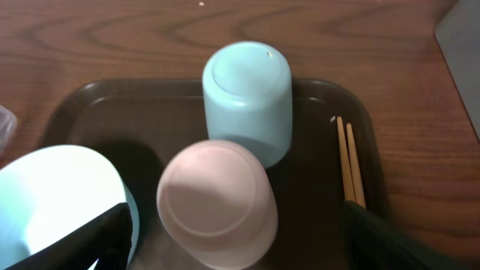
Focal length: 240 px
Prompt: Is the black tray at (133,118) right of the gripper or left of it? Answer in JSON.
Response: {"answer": "left"}

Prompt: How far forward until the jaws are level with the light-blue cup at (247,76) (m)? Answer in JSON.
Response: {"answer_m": 0.080}

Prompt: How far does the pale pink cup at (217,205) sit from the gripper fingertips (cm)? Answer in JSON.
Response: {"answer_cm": 2.2}

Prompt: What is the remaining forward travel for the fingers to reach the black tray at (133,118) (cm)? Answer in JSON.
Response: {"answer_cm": 15.6}

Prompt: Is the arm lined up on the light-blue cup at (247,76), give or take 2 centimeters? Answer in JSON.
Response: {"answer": false}

